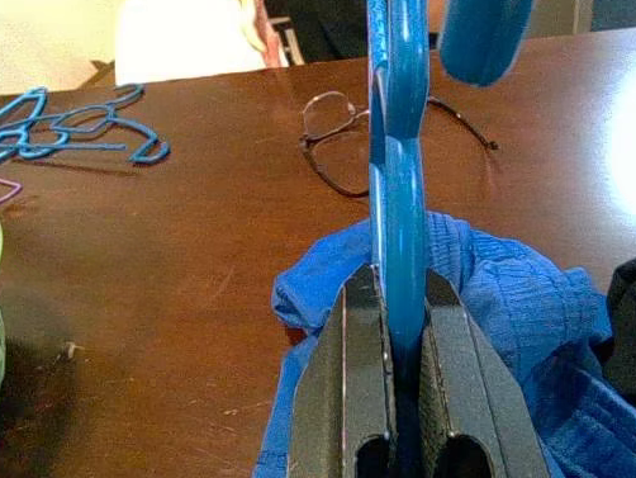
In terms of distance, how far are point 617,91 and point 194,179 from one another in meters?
0.39

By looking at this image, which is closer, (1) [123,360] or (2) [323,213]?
(1) [123,360]

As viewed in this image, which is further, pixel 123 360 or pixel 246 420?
pixel 123 360

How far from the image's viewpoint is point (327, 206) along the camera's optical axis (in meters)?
0.41

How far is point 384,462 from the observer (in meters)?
0.07

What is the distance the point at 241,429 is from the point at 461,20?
0.861 feet

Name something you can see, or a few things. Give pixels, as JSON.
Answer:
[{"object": "blue hanger", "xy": [398, 176]}]

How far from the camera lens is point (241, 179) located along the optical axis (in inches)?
18.86

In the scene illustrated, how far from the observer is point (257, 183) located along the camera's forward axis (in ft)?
1.53

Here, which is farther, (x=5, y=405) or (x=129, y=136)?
(x=129, y=136)

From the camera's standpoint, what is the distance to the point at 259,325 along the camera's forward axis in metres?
0.34

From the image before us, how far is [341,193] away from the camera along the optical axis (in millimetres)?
422

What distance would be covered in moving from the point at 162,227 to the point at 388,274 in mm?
399

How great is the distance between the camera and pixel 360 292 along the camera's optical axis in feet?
0.31

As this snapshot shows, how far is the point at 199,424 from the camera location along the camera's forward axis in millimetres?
297

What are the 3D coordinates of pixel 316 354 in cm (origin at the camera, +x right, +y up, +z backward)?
(0.0, -1.8, -8.4)

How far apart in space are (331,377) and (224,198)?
15.67 inches

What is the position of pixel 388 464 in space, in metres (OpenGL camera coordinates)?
(0.009, -0.029, -0.069)
